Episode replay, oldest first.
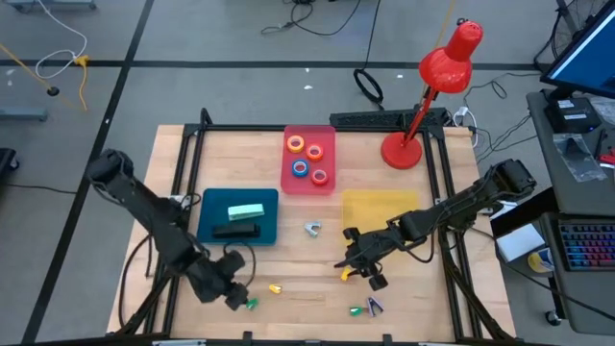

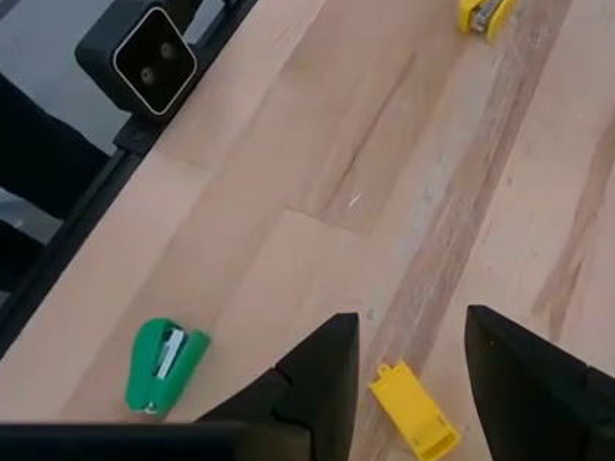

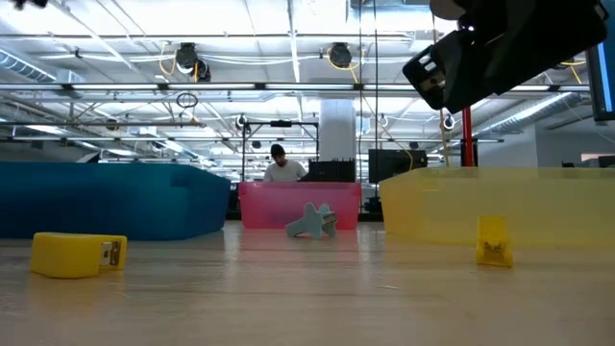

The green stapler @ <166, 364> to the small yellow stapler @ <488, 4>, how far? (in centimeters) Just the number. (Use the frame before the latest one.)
24.8
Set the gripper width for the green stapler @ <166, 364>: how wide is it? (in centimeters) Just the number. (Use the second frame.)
2.6
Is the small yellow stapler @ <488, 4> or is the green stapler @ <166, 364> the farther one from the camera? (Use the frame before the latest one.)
small yellow stapler
